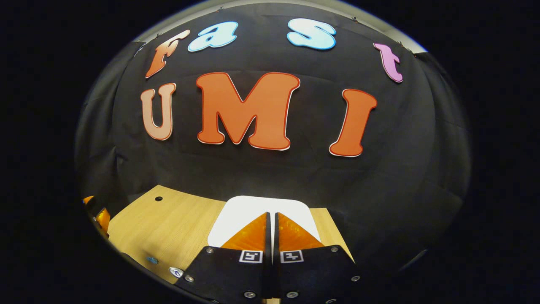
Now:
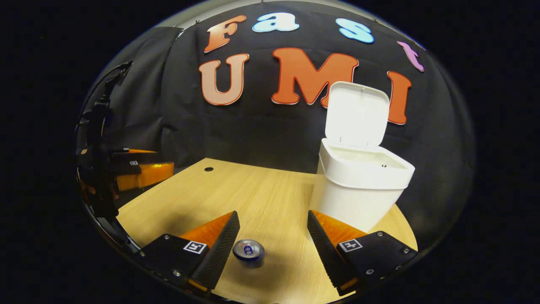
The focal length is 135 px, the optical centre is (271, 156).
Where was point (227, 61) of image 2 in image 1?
[159, 91]
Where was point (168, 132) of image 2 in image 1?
[121, 161]
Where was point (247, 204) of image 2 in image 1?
[185, 239]
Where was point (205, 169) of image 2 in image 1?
[155, 198]
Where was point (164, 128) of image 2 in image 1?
[117, 157]
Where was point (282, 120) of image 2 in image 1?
[210, 158]
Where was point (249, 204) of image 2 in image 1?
[187, 240]
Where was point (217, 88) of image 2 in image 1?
[153, 120]
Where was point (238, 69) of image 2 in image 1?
[167, 102]
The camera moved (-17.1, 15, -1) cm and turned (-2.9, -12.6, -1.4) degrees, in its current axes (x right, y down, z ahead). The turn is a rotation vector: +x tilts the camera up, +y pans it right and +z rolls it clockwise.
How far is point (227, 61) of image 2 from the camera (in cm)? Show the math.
Match in image 1: (159, 91)
Lens distortion: too large to triangulate
Estimated depth ≈ 44.1 cm
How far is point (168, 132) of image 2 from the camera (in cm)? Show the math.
Match in image 1: (121, 161)
Lens distortion: too large to triangulate
Estimated depth ≈ 63.7 cm
